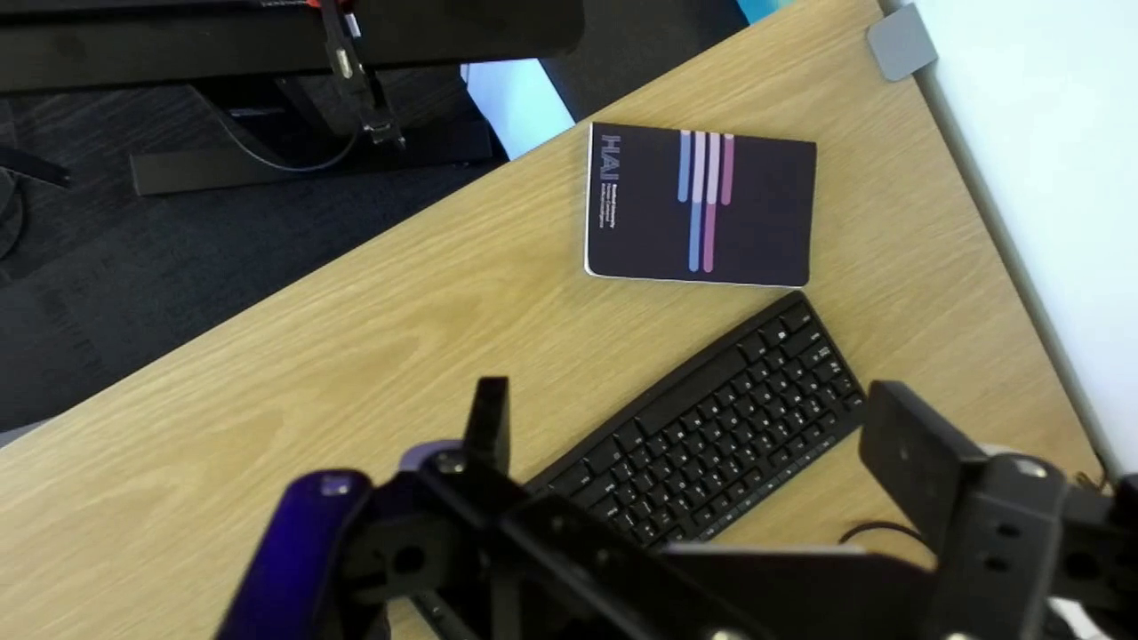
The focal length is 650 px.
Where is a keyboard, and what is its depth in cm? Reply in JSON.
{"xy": [757, 405], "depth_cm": 58.6}
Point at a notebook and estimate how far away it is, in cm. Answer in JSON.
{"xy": [701, 194], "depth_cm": 56.5}
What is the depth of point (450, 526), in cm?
10.7
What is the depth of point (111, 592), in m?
0.516
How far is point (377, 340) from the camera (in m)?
0.538
